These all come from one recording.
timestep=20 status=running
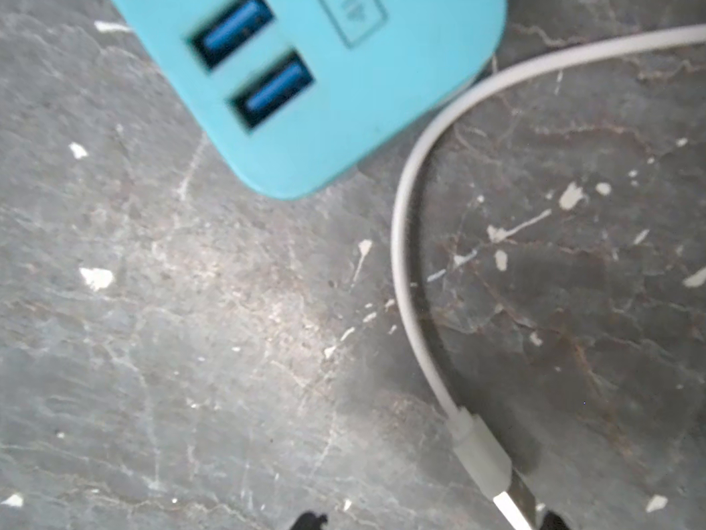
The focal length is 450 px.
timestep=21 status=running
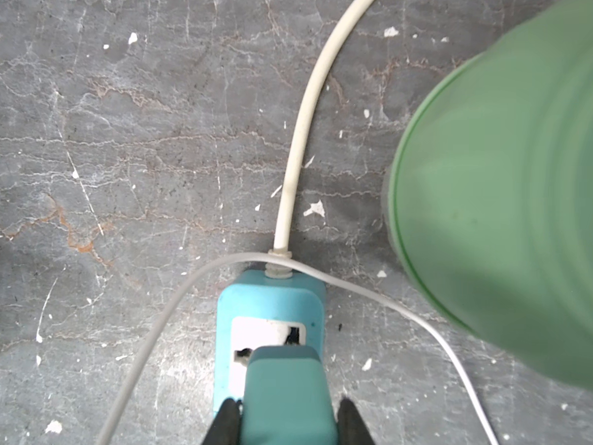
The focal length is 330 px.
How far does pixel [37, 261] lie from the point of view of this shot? Approximately 191 mm.
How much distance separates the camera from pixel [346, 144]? Roughly 168 mm.
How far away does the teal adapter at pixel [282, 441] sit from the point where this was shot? The teal adapter at pixel [282, 441] sits about 72 mm away.
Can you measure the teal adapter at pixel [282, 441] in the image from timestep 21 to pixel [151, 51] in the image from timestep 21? I get 184 mm.
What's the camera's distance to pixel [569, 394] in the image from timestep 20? 106 mm from the camera.
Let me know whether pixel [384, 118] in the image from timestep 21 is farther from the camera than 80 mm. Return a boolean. true
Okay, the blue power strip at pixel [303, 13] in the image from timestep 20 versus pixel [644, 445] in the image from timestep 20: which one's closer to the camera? the blue power strip at pixel [303, 13] in the image from timestep 20
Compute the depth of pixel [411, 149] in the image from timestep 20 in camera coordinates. Depth: 98 mm.
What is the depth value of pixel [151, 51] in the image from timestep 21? I'd say 178 mm.
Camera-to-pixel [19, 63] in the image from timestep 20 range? 109 mm, roughly.
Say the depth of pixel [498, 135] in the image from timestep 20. It's roughly 94 mm from the lens.
